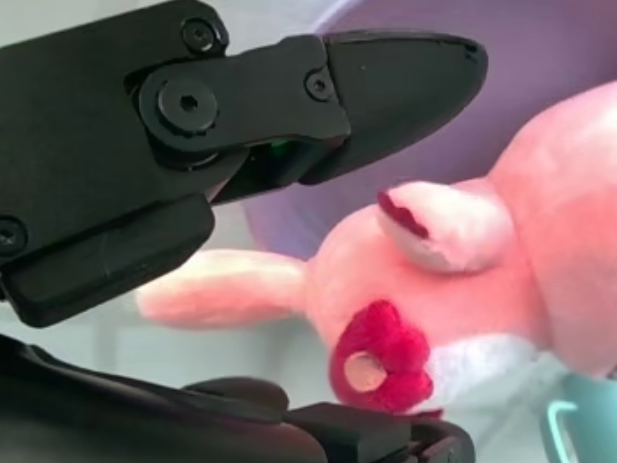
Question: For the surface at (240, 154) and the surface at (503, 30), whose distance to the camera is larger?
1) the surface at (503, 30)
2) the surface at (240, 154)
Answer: 1

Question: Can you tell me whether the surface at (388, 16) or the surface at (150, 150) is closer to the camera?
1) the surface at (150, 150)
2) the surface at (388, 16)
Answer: 1

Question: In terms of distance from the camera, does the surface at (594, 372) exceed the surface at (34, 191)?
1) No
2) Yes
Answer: 2

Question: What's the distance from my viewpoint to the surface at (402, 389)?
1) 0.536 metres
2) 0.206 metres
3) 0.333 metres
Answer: 2

